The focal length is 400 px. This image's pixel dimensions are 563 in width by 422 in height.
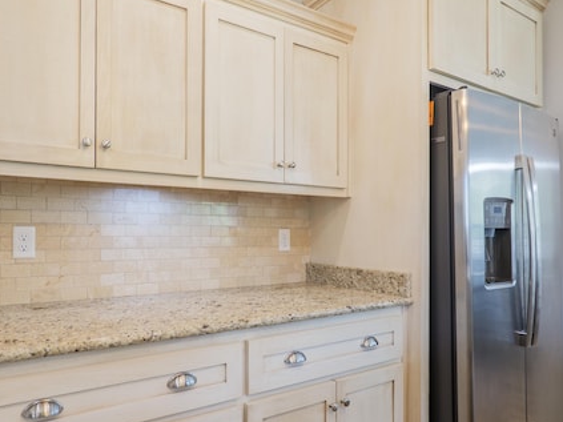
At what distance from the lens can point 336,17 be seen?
2.26 meters

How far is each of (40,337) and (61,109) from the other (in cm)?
76

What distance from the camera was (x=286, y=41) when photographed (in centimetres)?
191

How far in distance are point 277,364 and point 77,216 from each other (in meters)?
1.00

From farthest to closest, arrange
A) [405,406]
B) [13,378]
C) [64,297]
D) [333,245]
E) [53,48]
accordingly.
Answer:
[333,245] > [405,406] > [64,297] > [53,48] > [13,378]

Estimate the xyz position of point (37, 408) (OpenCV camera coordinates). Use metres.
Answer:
(-0.61, 0.50, 0.91)

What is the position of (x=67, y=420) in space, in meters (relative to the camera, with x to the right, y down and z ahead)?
(-0.56, 0.54, 0.95)

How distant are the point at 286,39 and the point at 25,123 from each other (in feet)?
3.95

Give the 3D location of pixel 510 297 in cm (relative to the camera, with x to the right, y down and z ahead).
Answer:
(101, 39, 193)

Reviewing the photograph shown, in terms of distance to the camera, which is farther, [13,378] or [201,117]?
[201,117]

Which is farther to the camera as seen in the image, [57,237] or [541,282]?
[541,282]

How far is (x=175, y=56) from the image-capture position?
61.6 inches

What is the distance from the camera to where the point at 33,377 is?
91 centimetres

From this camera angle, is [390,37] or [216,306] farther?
[390,37]

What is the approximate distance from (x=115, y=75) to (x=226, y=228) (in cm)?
93

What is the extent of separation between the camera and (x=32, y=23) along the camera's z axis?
1.24 metres

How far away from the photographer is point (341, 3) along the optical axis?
7.33ft

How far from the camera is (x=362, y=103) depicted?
6.85 feet

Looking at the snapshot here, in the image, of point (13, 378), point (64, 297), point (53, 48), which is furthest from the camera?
point (64, 297)

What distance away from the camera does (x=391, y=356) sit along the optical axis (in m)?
1.78

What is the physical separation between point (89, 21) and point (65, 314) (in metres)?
1.03

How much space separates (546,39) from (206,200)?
2.19 meters

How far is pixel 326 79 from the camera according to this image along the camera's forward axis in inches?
81.2
